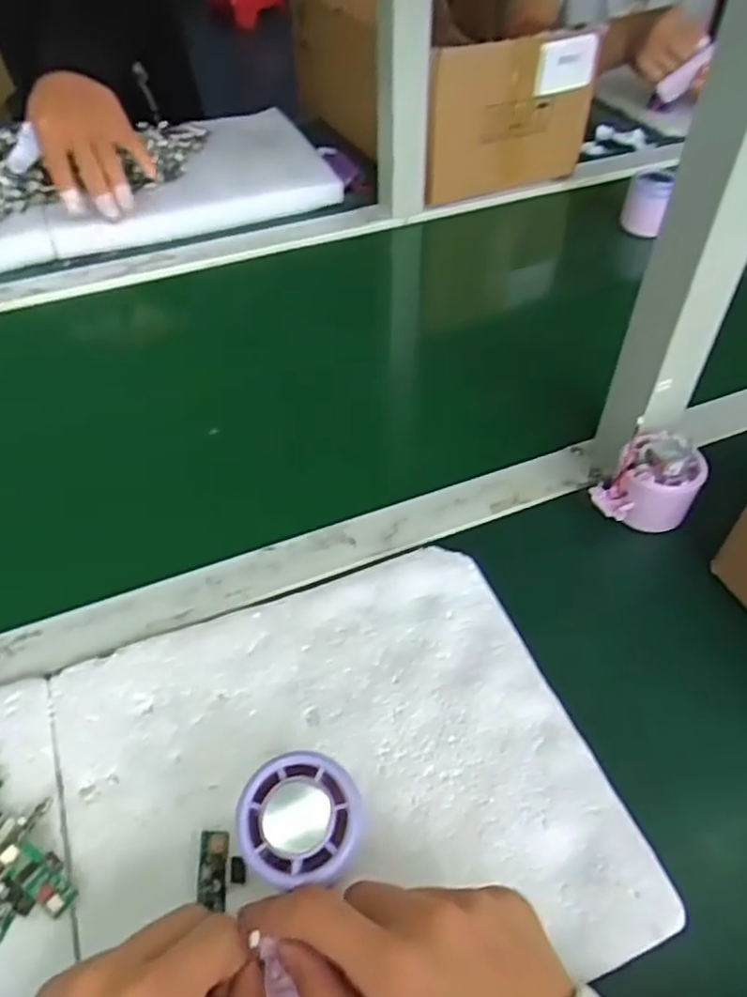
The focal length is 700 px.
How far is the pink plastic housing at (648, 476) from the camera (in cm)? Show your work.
Edge pixels: (684, 437), (615, 521)
Real size ≈ 7.7 cm
Apparent size = √((684 - 615)² + (521 - 437)²) = 109 px
Depth = focal length × real size / apparent size = 700 × 7.7 / 109 = 49.4 cm
